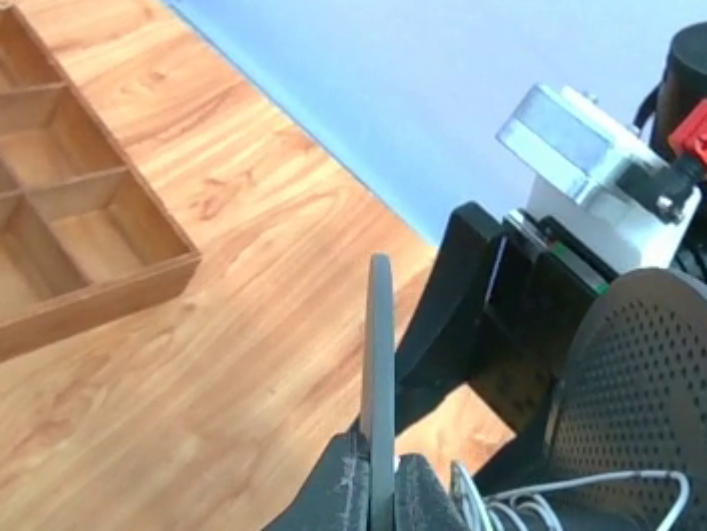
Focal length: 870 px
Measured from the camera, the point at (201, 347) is 64 cm away.
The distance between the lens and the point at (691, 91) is 32 cm.
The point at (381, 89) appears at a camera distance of 89 cm.
